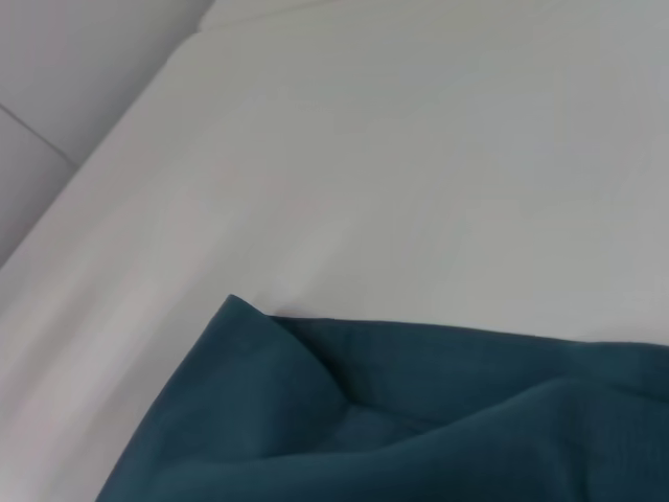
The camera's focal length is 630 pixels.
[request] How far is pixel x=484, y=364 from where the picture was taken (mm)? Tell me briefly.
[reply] Pixel x=484, y=364 appears at a camera distance of 239 mm.
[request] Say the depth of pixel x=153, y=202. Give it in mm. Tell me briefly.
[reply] Pixel x=153, y=202 is at a depth of 542 mm.
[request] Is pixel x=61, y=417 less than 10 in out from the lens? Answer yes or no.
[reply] No.
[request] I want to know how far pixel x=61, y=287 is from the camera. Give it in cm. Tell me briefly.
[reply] Pixel x=61, y=287 is at a depth of 55.3 cm.
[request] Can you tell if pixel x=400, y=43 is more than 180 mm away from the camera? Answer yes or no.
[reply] Yes.
